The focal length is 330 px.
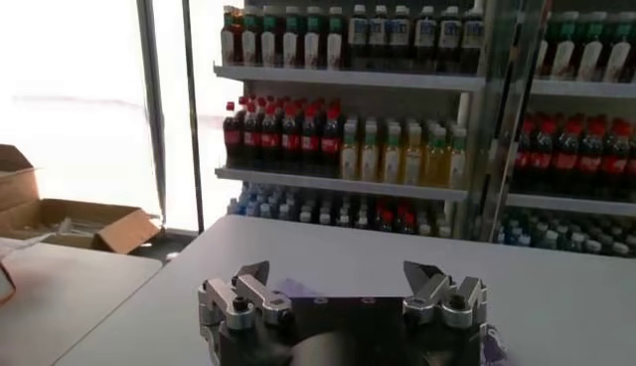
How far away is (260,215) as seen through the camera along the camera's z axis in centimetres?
125.0

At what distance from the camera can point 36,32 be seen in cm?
185.5

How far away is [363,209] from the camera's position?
1293 mm

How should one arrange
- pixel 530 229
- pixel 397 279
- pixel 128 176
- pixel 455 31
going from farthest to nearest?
pixel 128 176 → pixel 530 229 → pixel 455 31 → pixel 397 279

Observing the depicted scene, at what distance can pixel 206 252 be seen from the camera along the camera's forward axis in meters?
0.538

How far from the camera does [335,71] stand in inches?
41.83

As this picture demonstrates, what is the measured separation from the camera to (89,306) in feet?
1.330

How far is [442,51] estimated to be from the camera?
1.036 metres

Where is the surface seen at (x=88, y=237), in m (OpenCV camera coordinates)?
(-1.214, 0.259, 1.722)

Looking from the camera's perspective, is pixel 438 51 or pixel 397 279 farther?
pixel 438 51

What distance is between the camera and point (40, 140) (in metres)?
2.079

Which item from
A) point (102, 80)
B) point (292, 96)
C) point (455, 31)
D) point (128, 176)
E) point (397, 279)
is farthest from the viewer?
point (128, 176)

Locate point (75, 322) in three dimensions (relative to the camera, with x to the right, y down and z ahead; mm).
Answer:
(-284, 157, 380)

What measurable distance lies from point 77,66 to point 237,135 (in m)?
1.422

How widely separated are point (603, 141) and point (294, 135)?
0.988m

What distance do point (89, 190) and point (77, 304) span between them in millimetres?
2124

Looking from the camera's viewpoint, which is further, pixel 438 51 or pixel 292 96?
pixel 292 96

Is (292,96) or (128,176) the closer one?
(292,96)

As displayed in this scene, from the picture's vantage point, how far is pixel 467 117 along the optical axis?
132.9cm

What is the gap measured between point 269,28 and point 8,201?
189.9cm

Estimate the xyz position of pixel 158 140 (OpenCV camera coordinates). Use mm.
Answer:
(-947, -282, 1938)

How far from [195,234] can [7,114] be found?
1383 mm

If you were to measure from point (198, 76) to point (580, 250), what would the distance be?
1.839 meters
